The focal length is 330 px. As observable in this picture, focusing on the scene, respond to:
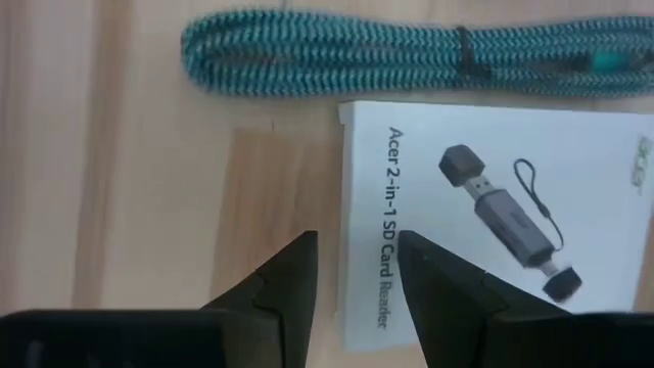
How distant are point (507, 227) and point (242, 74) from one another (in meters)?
0.102

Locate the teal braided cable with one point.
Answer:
(410, 51)

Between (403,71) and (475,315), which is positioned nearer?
(475,315)

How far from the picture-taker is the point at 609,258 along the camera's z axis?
0.423ft

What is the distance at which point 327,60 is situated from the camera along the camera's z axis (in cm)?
10.0

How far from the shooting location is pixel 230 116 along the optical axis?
10.7 cm

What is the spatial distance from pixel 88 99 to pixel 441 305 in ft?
0.374

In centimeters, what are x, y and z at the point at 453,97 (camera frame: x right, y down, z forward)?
(4.5, -3.2, 11.9)

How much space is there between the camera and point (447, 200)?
112 mm

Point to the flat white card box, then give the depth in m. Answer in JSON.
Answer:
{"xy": [491, 204], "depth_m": 0.115}

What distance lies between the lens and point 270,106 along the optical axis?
0.358ft

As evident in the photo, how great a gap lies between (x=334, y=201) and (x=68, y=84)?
8.9cm

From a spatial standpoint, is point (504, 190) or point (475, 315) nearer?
point (475, 315)

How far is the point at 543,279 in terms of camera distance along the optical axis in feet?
0.407

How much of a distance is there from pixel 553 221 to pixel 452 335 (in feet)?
0.252

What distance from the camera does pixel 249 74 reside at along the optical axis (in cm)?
9.7

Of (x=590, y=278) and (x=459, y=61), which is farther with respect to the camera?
(x=590, y=278)

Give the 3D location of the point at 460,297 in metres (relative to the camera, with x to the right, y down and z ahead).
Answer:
(0.027, 0.023, 0.067)

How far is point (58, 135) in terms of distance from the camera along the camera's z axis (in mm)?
100
